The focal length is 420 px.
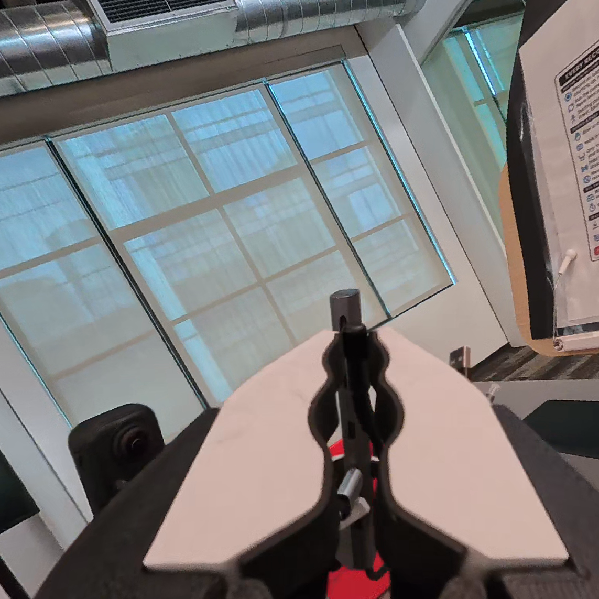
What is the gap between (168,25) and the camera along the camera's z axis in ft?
7.958

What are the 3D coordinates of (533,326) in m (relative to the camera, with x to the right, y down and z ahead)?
(0.264, 0.030, 0.441)

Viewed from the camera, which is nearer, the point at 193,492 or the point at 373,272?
the point at 193,492

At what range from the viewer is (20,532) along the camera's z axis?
2252 millimetres

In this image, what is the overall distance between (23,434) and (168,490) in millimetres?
3002

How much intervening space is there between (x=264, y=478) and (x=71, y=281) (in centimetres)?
316.5

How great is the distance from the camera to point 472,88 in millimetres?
4122

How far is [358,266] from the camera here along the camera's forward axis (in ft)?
11.309

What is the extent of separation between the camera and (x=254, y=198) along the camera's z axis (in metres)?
3.354

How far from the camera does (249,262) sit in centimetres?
323.9

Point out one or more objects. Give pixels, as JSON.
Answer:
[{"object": "black cable", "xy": [362, 393]}]

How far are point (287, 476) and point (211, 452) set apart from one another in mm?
17

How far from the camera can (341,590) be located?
0.372 meters

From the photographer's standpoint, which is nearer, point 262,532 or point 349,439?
point 262,532

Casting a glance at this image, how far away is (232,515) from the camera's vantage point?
69 mm

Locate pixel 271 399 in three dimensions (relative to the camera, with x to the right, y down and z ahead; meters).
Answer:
(-0.006, 0.023, 0.097)

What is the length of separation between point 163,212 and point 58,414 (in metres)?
1.451

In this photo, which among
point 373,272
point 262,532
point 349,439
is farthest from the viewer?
point 373,272
